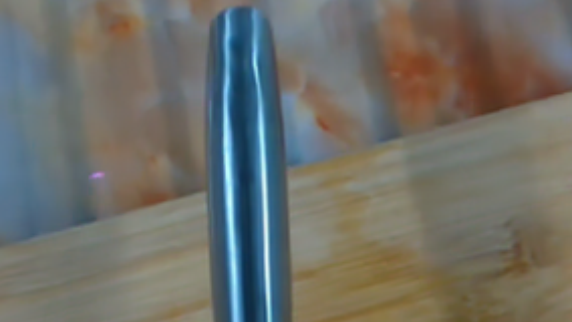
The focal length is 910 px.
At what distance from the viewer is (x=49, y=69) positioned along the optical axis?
35.8cm

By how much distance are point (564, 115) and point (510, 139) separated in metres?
0.022

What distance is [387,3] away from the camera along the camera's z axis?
36.0 cm

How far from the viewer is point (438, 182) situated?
326 millimetres

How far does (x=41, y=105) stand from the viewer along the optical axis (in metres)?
0.354

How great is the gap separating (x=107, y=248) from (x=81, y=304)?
0.071ft

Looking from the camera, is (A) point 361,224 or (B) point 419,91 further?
(B) point 419,91

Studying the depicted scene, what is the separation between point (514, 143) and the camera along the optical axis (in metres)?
0.328

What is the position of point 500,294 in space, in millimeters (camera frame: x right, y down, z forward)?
(74, 46, 316)

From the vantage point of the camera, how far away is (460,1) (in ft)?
1.180

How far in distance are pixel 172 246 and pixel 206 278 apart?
0.67 inches

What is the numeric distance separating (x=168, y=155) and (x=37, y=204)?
0.053 metres

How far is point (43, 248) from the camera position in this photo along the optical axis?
0.324m

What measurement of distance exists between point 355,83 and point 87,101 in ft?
0.344

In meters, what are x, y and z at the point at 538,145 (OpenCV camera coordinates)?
(0.090, -0.005, 0.328)

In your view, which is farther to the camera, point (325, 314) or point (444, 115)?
point (444, 115)

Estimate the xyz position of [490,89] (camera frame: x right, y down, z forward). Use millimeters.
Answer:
(78, -27, 351)

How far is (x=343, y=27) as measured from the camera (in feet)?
1.177

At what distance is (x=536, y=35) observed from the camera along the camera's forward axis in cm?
35.6

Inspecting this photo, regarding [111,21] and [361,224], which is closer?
[361,224]

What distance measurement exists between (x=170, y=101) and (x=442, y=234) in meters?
0.116
